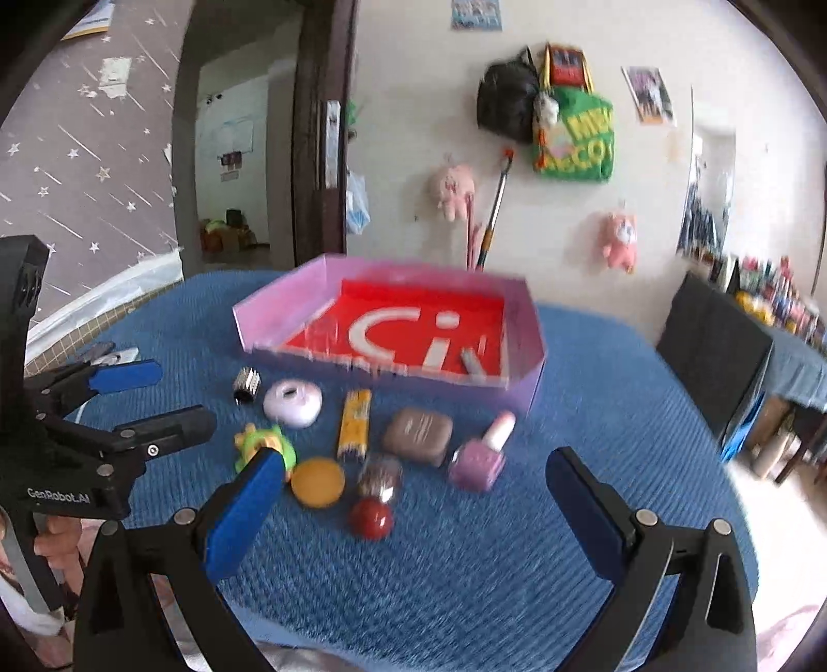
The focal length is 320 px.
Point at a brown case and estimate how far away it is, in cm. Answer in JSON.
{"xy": [417, 436], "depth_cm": 23.2}
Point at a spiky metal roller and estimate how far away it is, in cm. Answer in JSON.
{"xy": [246, 385], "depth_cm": 26.4}
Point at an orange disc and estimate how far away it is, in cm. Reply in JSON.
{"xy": [316, 482], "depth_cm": 19.3}
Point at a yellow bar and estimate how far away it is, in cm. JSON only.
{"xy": [354, 424], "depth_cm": 25.1}
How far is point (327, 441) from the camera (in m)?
0.24
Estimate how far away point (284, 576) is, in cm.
14.6
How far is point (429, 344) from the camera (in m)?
0.38
